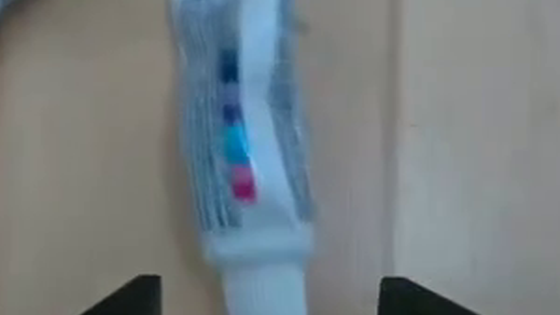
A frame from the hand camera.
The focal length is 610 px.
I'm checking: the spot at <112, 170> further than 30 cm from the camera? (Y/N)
N.
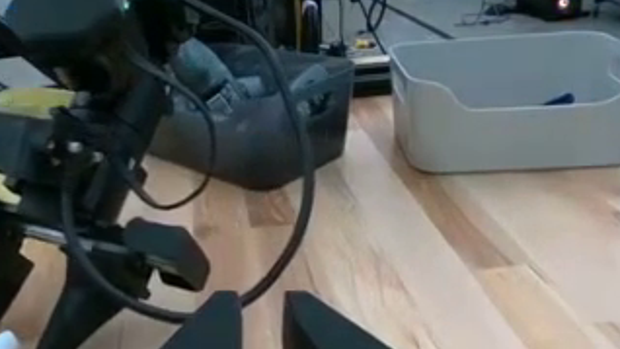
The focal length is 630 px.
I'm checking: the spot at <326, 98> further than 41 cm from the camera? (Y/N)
Y.
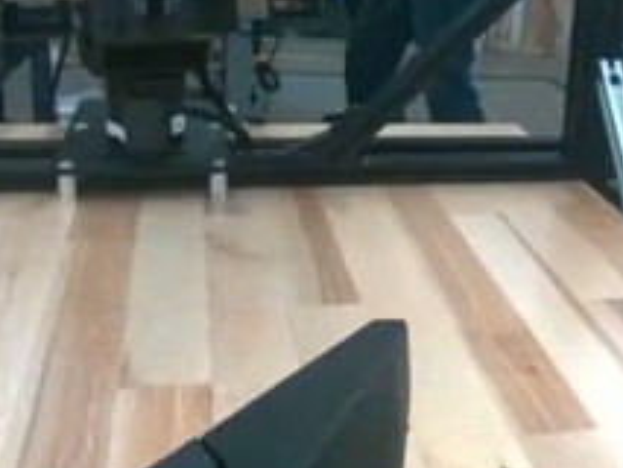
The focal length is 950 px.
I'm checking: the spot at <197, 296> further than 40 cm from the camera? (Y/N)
Y.
